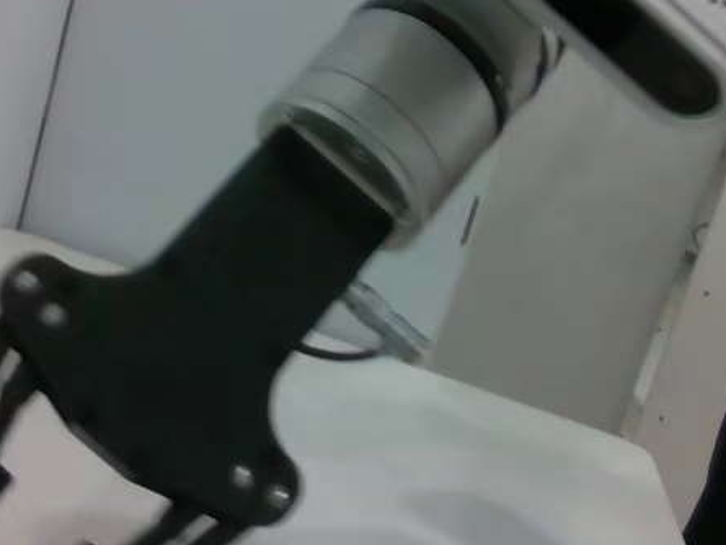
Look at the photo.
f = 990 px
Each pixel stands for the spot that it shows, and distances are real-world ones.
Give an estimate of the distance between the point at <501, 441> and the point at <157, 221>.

About 0.371 m apart.

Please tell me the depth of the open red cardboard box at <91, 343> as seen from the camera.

I'd need a view that shows the open red cardboard box, and this one doesn't.

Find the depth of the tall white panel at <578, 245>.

Looks like 1.782 m.

